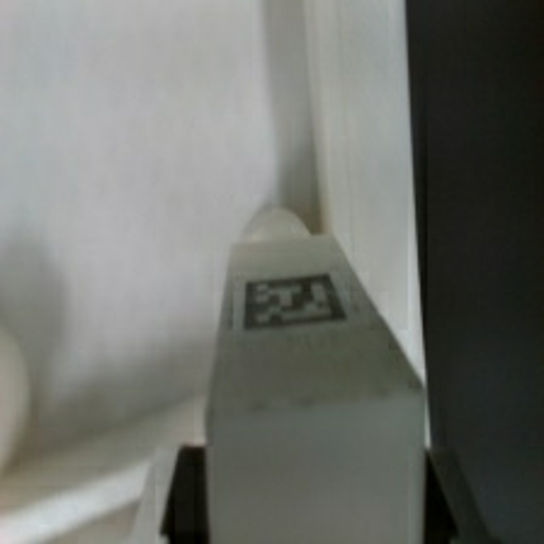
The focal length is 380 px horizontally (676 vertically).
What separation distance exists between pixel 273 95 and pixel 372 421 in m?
0.10

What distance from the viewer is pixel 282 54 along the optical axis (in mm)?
143

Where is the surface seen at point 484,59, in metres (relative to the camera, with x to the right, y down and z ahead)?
(0.081, -0.046, 0.150)

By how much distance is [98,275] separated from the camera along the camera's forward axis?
0.15 metres

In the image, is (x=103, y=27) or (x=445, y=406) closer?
(x=103, y=27)

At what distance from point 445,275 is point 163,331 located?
0.12 metres

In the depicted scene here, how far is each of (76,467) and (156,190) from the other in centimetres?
6.5

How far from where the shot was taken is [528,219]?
159mm

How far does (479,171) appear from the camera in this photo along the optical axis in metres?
0.15

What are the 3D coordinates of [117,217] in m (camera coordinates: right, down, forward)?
(-0.060, -0.011, 0.145)

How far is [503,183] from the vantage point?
0.512 feet

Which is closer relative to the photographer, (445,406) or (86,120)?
(86,120)

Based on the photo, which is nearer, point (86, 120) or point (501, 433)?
point (86, 120)

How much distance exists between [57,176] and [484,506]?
0.19 metres

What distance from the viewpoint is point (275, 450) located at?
0.198 feet

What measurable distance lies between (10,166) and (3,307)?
3.0 centimetres

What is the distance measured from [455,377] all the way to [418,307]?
47mm

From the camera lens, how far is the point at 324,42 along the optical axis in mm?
119

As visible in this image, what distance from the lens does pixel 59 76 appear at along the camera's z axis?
0.453ft

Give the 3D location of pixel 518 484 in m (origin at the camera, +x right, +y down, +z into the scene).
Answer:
(0.108, 0.054, 0.171)

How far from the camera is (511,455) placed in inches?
6.68
